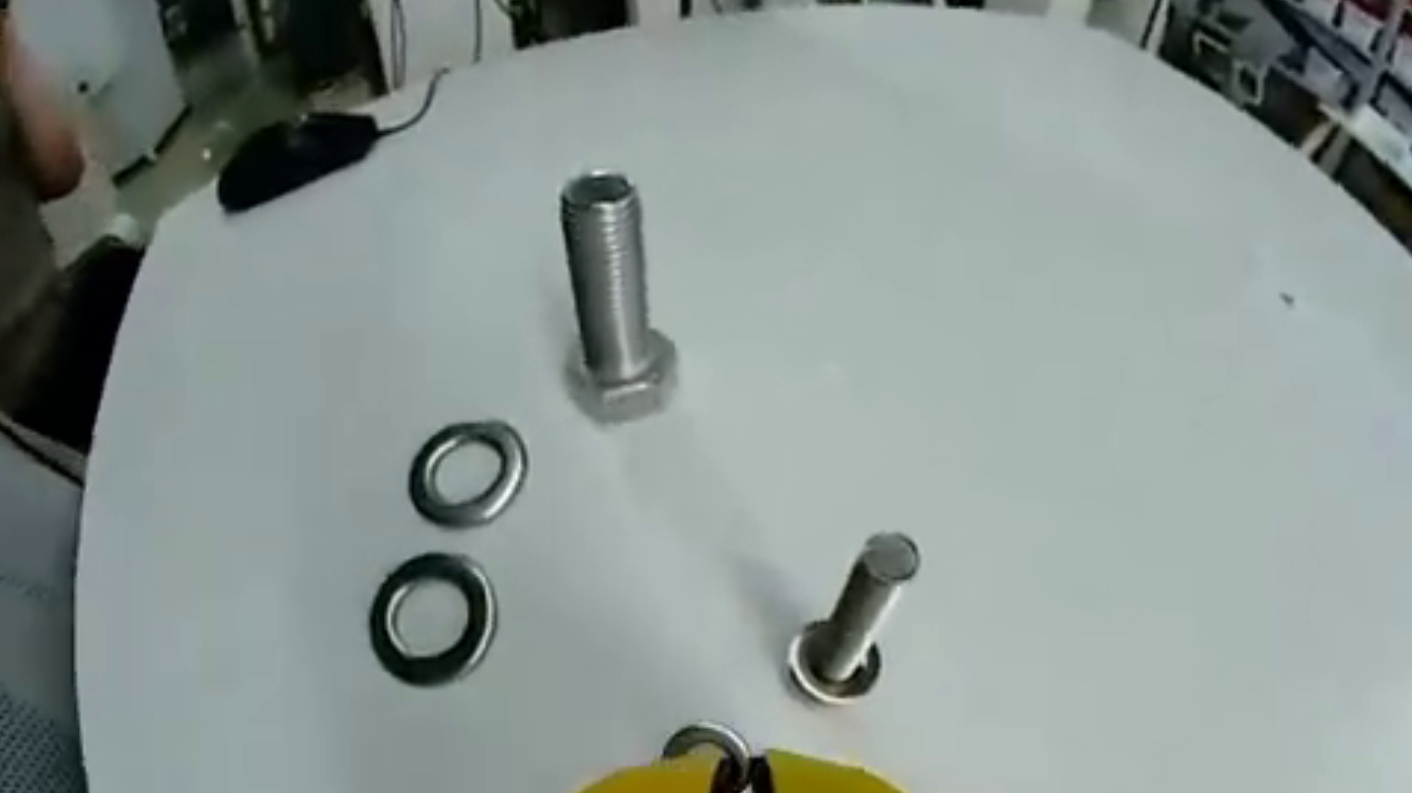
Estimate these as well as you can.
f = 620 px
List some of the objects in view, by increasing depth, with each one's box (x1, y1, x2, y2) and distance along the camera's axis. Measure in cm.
1. silver metal bolt: [787, 533, 921, 704], 11.8 cm
2. silver metal bolt: [559, 172, 678, 423], 17.0 cm

